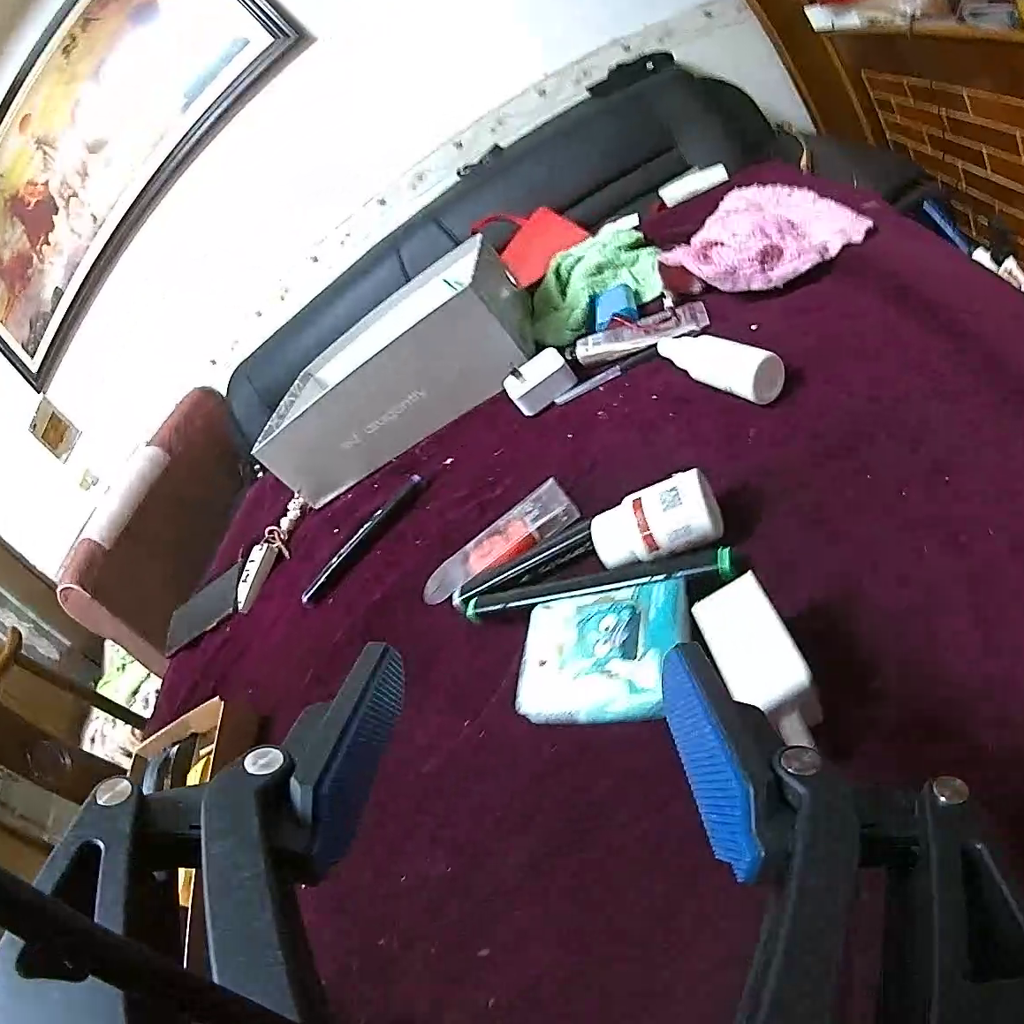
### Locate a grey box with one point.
(388, 388)

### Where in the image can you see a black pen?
(363, 538)

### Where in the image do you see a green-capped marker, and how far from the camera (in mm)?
(602, 583), 245 millimeters

